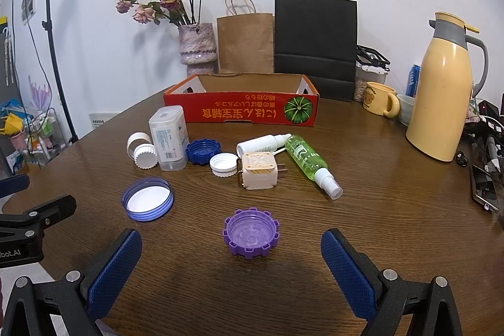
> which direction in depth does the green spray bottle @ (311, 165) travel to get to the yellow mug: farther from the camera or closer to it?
farther
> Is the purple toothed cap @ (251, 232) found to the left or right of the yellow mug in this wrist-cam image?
left
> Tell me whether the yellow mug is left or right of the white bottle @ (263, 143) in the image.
right
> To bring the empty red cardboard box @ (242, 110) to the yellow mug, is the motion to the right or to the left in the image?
right
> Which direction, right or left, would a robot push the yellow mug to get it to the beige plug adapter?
left
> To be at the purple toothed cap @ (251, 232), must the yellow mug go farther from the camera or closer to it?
closer
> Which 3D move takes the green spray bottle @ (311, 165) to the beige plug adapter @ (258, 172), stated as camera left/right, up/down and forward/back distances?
left 0.071 metres / down 0.008 metres / back 0.011 metres
